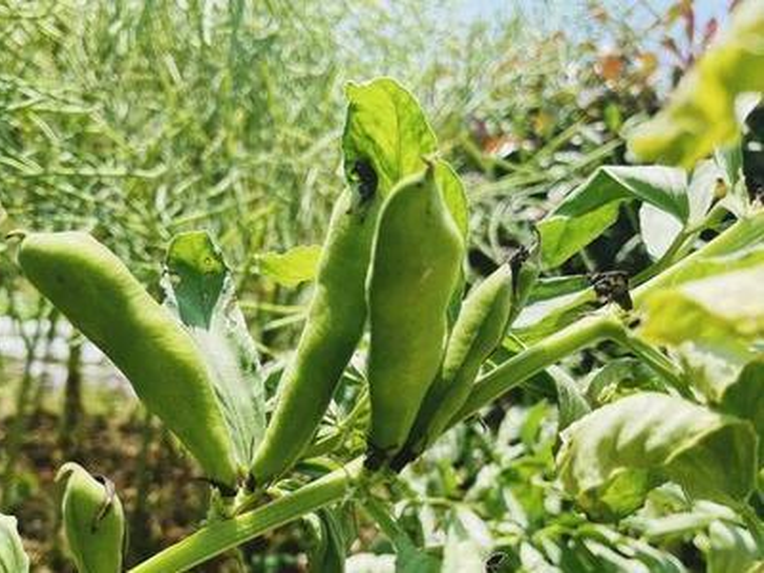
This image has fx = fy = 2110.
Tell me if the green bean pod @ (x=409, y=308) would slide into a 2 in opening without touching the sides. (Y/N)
Y
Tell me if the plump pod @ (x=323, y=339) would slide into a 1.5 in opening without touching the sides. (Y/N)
Y
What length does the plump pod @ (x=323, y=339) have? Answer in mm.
around 93 mm
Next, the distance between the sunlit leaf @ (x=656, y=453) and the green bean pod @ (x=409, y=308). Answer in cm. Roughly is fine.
It's about 8 cm.
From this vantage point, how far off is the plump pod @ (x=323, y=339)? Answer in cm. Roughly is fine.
Around 66 cm.
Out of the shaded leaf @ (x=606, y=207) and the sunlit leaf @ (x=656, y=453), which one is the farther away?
The shaded leaf sits farther back.
